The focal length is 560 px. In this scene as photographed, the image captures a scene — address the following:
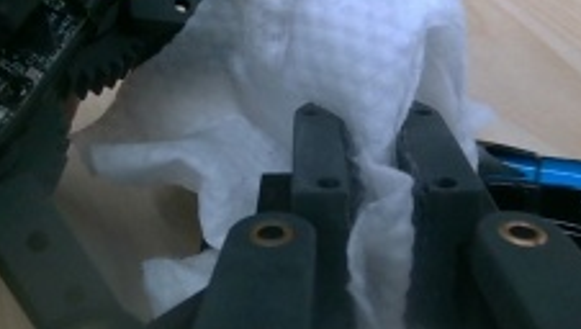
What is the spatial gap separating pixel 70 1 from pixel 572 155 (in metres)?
0.13

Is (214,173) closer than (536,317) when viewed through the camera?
No

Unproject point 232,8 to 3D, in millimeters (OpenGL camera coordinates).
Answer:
(-10, 27, -95)

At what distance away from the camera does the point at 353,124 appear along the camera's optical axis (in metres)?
0.08

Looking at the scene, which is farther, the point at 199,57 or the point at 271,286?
the point at 199,57

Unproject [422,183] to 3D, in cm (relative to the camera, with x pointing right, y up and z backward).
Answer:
(1.7, -0.2, -7.2)

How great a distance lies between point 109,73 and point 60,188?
0.09 metres

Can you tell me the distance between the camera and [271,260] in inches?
2.49

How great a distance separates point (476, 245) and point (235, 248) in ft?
0.09

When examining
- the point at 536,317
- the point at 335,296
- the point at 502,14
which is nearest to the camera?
the point at 536,317

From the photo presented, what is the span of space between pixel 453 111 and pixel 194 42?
4.8 centimetres

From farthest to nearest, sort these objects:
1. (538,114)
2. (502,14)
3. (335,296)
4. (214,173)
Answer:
1. (502,14)
2. (538,114)
3. (214,173)
4. (335,296)

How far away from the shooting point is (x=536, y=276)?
59mm

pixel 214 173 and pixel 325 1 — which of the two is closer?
pixel 325 1

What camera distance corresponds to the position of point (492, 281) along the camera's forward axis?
0.06 meters

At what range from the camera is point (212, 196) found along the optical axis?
10.0cm

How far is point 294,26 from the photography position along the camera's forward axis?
0.09 m

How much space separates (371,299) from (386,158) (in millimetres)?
20

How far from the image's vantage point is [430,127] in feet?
0.28

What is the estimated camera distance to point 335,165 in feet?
0.25

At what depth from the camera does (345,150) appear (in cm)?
8.2

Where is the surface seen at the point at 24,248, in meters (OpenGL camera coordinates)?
(-0.040, -0.013, -0.088)

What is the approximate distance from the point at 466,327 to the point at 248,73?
5.4cm
